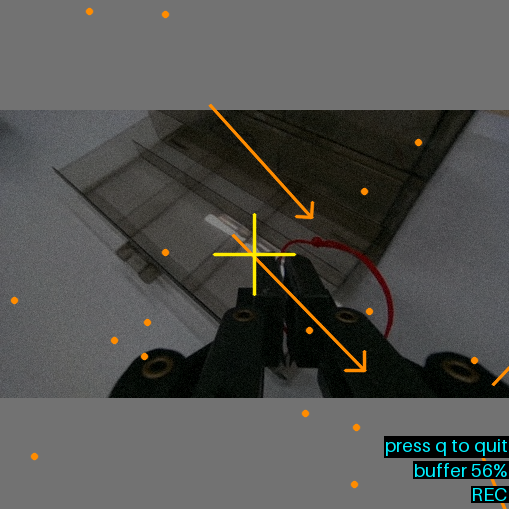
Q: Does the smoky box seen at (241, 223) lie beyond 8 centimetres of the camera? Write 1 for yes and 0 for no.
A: 1
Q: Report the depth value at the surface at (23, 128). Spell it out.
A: twenty-nine centimetres
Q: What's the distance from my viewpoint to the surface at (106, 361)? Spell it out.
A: fifteen centimetres
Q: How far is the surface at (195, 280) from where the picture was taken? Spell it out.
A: seventeen centimetres
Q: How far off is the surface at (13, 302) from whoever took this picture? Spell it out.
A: seventeen centimetres
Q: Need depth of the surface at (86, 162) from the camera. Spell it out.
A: twenty-five centimetres
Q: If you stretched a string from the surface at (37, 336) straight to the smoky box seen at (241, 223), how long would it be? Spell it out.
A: fifteen centimetres
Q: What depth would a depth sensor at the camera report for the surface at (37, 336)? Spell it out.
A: sixteen centimetres
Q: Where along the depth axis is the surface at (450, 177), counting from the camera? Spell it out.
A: twenty-one centimetres
